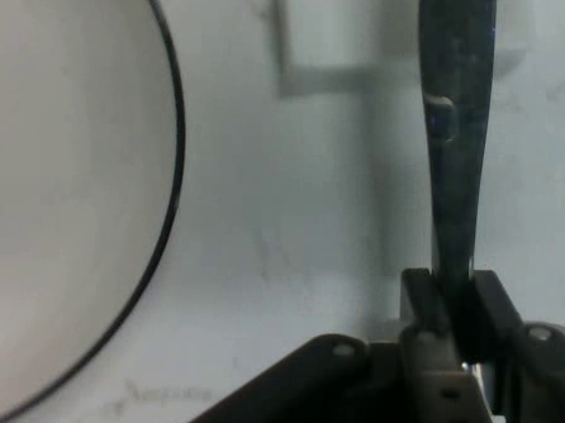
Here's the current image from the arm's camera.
**depth of pixel (127,408) relative to the knife located at (460,98), how much more**
7.0 centimetres

**Checking: how far is pixel (362,36) from my camera right now?**
21.2 centimetres

**Please give distance of pixel (200,227) from the knife located at (460,98).**
9.5 centimetres

